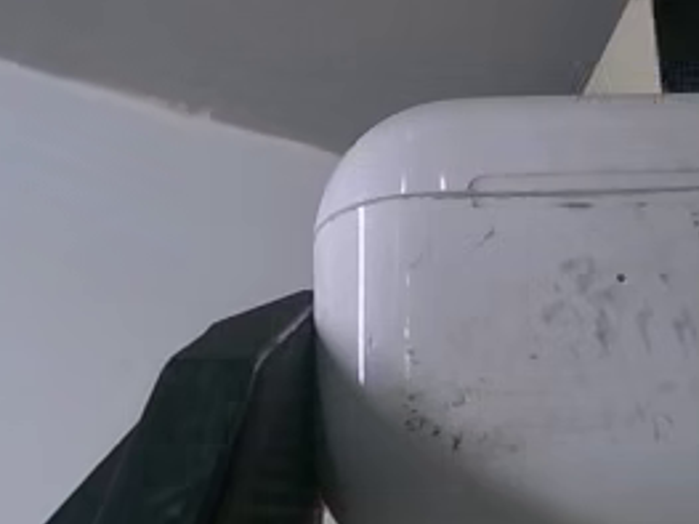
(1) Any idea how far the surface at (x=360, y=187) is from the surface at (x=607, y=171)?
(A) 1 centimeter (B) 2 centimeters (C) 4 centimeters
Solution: B
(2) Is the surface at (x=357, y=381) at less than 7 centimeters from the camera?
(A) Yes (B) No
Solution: B
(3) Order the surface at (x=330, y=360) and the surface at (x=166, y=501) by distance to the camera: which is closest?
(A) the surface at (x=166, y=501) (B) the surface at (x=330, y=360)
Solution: A
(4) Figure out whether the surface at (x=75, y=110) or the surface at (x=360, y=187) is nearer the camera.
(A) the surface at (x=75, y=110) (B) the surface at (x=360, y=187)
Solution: B
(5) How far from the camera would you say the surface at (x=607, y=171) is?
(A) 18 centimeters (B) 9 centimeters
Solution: B
